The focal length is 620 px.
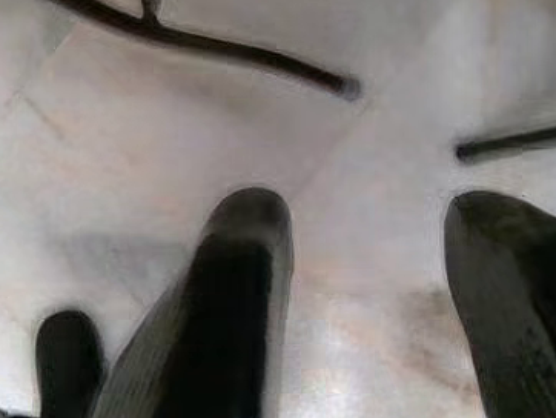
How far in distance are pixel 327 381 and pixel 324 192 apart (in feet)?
0.639

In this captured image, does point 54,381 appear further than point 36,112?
No

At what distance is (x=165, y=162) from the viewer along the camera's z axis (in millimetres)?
666

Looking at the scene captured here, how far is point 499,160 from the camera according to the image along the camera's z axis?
2.197 feet

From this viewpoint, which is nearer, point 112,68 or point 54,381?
point 54,381

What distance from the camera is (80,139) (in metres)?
0.671

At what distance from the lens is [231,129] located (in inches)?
26.36

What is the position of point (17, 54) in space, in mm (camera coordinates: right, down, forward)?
(-292, -173, 683)

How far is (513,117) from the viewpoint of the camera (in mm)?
676

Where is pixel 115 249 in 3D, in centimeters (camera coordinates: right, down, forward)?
(-17.1, 4.2, 65.9)

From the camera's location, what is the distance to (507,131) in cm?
67.5

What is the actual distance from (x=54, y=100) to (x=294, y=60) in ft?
0.882

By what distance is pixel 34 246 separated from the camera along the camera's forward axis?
662mm

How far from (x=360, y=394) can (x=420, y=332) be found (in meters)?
0.088

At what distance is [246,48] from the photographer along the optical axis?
59.9 cm

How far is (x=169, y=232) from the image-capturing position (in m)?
0.660

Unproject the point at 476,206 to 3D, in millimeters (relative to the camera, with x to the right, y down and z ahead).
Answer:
(30, 0, 95)

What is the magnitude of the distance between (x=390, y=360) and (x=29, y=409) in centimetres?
37.3

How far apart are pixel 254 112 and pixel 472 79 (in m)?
0.244

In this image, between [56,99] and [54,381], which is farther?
[56,99]

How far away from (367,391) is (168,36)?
404mm
